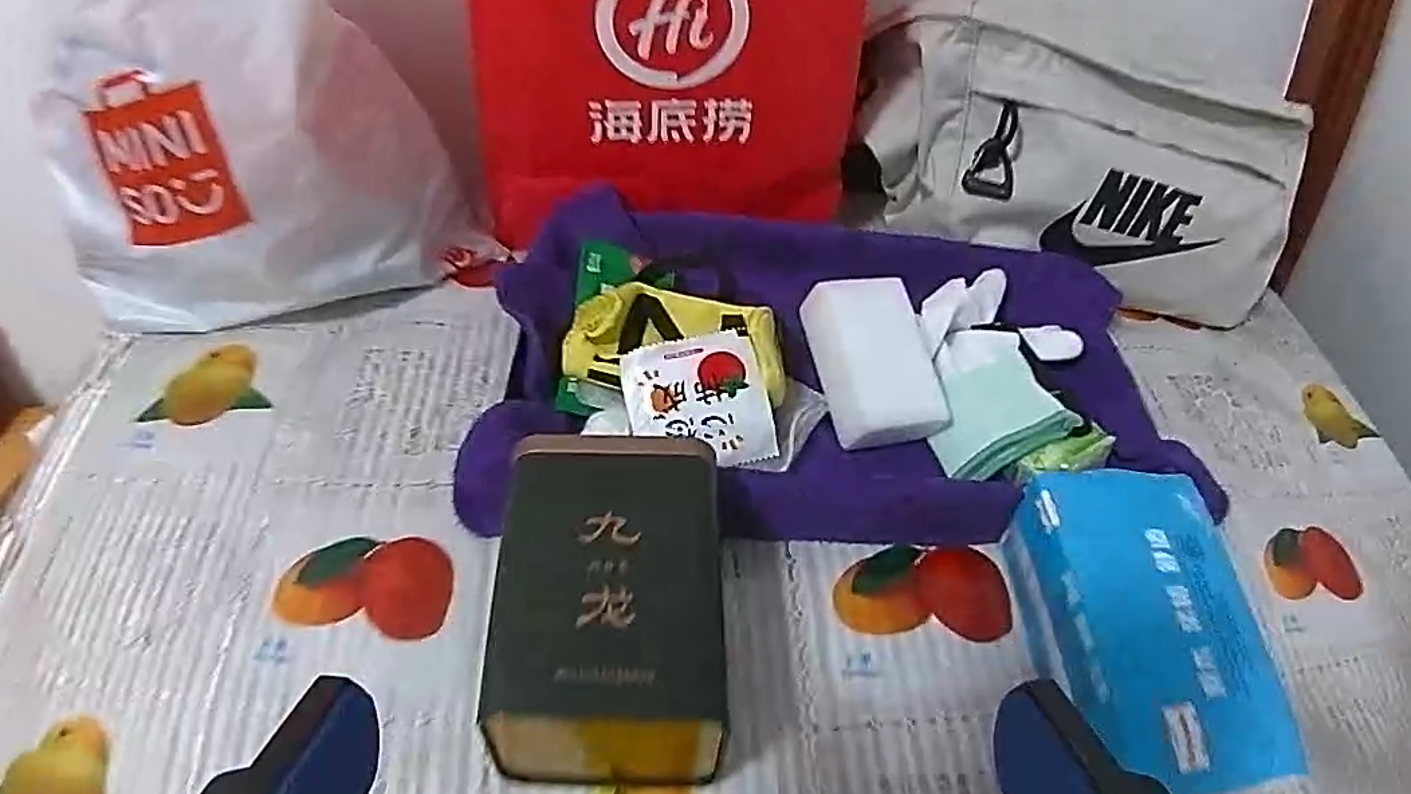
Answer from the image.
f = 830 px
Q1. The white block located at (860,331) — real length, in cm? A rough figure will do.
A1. 9 centimeters, roughly.

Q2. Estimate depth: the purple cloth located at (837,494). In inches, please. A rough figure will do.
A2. Looks like 14 inches.

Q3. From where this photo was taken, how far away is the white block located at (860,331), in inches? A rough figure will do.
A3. Around 15 inches.

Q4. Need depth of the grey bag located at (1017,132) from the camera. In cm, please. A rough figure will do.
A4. 46 centimeters or so.

